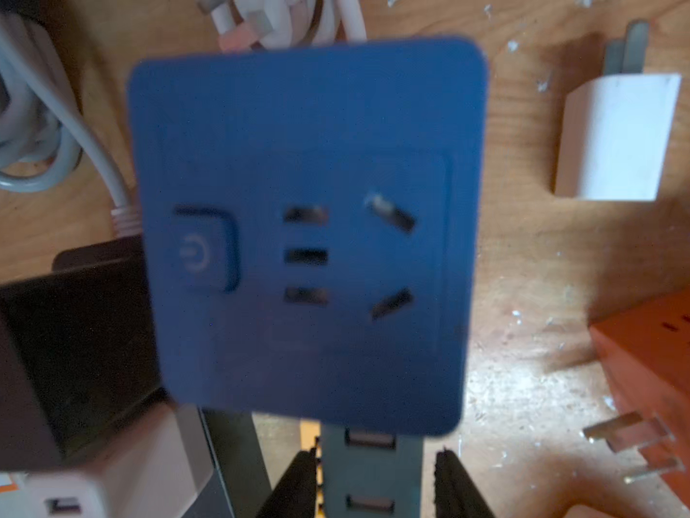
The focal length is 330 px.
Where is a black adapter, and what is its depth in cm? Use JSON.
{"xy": [36, 367], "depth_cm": 8.1}
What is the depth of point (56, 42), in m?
0.142
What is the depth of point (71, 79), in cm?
14.4
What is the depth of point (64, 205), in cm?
15.9
